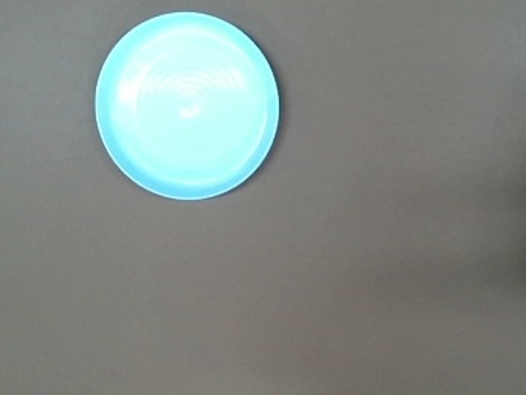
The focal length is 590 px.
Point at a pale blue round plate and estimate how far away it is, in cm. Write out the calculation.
Position in the image: (188, 87)
Edge pixels: (187, 12), (187, 199)
Apparent size = 199 - 12 = 187 px
True size ~ 18.5 cm
Distance = focal length * true size / apparent size = 590 * 18.5 / 187 = 58.4 cm
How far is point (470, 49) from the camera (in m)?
0.59
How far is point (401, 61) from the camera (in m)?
0.60
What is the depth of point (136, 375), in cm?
65.5
